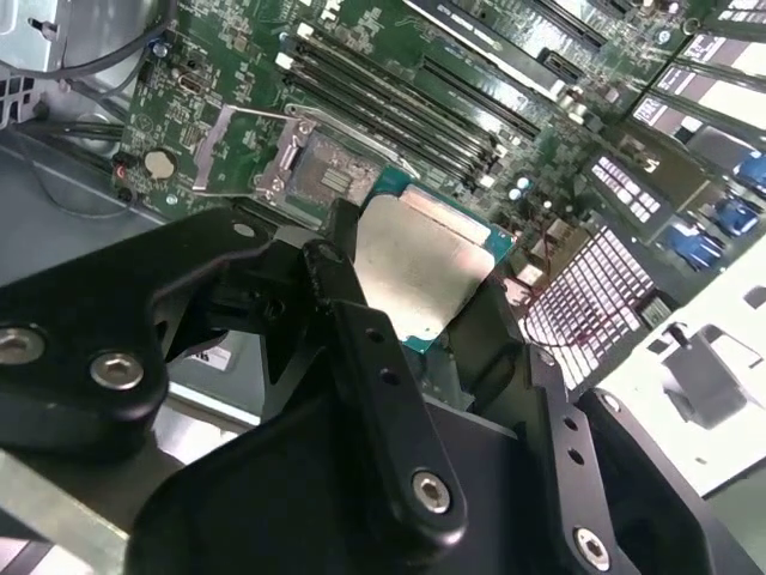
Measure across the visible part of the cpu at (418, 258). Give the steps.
True size ≈ 4.4 cm
Edges: (361, 214), (468, 297)
Size in the image = sqrt((468 - 361)^2 + (297 - 214)^2) = 135 px
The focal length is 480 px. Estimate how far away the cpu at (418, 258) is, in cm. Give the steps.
Distance = focal length * true size / size in the image = 480 * 4.4 / 135 = 15.6 cm
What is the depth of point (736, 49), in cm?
28.7
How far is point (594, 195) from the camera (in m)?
0.324
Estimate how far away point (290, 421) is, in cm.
7.4
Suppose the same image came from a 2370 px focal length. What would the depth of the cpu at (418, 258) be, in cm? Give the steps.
Distance = focal length * true size / size in the image = 2370 * 4.4 / 135 = 77.2 cm
